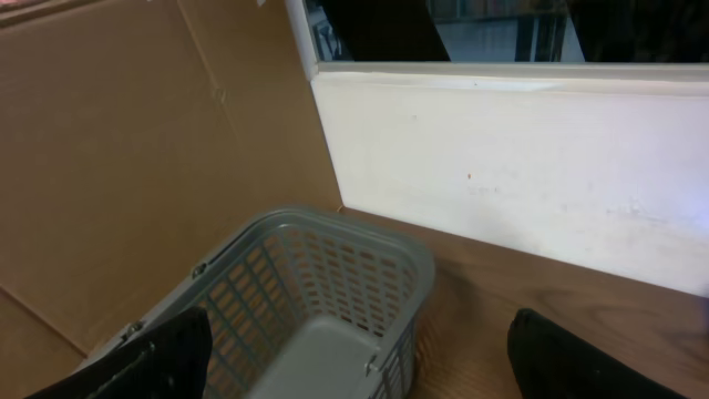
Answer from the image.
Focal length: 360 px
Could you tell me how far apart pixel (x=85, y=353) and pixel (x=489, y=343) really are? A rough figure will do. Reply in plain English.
It comes to 63 cm.
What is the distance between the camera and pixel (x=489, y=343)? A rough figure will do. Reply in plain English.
Maybe 62 cm.
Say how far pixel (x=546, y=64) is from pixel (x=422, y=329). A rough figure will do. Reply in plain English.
approx 50 cm
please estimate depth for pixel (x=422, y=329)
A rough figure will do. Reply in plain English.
I'd say 66 cm.
